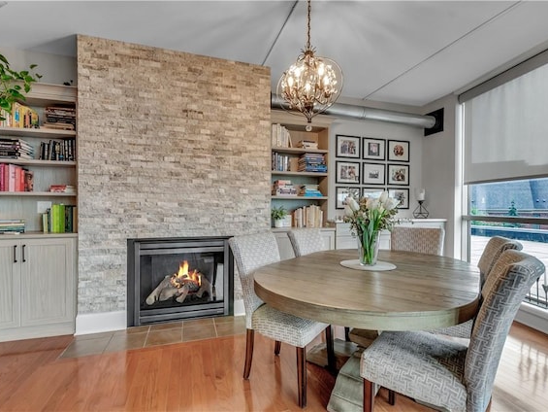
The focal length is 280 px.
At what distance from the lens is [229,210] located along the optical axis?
10.4 ft

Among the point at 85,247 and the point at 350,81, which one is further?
the point at 350,81

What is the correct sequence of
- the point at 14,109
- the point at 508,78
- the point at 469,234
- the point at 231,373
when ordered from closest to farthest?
the point at 231,373 < the point at 14,109 < the point at 508,78 < the point at 469,234

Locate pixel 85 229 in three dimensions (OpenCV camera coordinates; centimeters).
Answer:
(-181, 23, 266)

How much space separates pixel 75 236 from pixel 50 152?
915mm

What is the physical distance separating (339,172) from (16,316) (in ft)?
13.3

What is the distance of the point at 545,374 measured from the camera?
212 centimetres

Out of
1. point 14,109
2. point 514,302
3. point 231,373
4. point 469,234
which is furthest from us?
point 469,234

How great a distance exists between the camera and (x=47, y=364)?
2.13 meters

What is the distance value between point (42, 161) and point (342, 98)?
3.79 metres

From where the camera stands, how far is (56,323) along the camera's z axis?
8.61 ft

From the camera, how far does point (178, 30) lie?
261cm

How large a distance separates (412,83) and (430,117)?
844 mm

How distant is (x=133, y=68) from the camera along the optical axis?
2817 millimetres

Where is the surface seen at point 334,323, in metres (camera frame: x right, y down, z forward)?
(0.25, 0.50, 1.21)

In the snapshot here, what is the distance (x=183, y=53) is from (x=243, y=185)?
5.03 ft

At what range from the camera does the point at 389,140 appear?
454 cm

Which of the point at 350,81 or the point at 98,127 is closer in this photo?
the point at 98,127

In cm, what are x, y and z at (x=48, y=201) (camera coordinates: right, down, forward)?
(-237, -5, 289)

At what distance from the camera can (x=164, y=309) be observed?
116 inches

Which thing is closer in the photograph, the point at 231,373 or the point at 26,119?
the point at 231,373

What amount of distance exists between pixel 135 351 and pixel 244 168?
2.05 meters

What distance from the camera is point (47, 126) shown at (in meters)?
2.78
